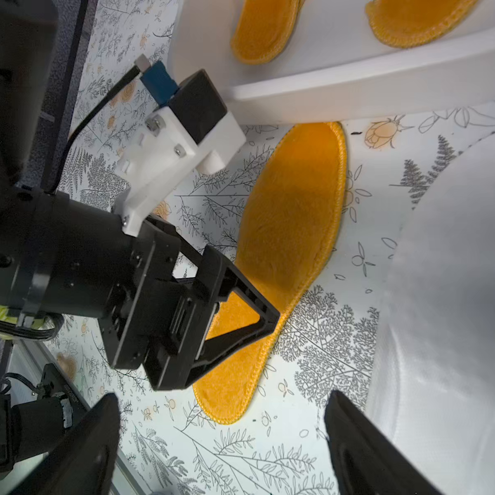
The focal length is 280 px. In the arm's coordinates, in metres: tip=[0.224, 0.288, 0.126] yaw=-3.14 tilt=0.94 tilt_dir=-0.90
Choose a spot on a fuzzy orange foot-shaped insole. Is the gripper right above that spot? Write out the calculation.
Fuzzy orange foot-shaped insole: pixel (294, 203)
Spot straight below the gripper: (333, 366)
Error right in the image ≈ -0.018 m
Error up in the image ≈ 0.106 m
Image right, in the arm's axes = (cos(yaw), sin(yaw)) = (cos(-3.14), sin(-3.14)) = (-1.000, -0.002)
Image up, in the arm's axes = (-sin(yaw), cos(yaw)) = (0.002, -1.000)
Move = error right * image right + error up * image up = -0.018 * (-1.000, -0.002) + 0.106 * (0.002, -1.000) = (0.018, -0.106) m
Target = tip + move = (0.224, 0.288) + (0.018, -0.106) = (0.242, 0.182) m
Length of the move = sqrt(0.018^2 + (-0.106)^2) = 0.108 m
Lined up (within 0.02 m)? 0.108 >= 0.02, so no
